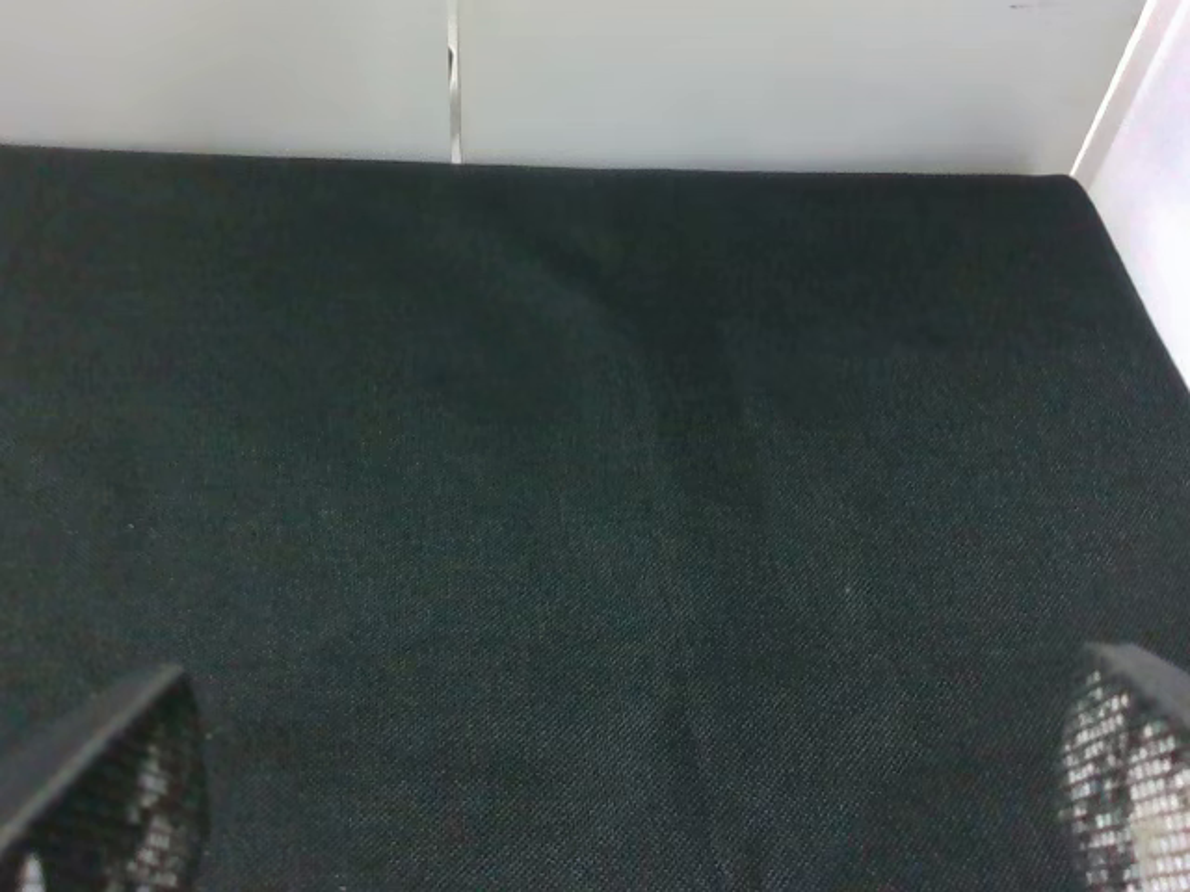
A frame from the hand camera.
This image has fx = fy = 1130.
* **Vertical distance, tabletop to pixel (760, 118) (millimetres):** 28
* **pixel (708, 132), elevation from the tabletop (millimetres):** 17
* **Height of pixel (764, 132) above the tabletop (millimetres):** 19
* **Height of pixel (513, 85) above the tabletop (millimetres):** 42
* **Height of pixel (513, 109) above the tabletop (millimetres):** 28
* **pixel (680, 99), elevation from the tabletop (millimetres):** 38
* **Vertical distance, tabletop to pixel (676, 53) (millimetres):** 66
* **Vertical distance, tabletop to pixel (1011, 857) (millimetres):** 0
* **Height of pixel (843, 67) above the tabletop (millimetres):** 61
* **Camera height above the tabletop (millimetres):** 378
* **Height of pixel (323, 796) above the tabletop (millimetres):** 0
